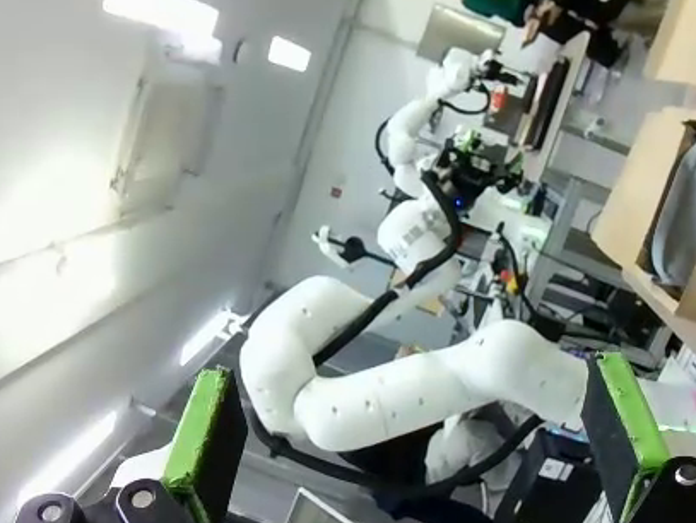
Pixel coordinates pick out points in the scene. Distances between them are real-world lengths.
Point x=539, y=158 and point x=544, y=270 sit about 1.4 ft from each other.
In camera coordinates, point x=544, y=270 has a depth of 7.6 ft.
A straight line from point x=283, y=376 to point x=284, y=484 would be 10.7 ft long.
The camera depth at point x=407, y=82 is 18.5 ft.
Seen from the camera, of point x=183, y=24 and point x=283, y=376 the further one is point x=183, y=24.
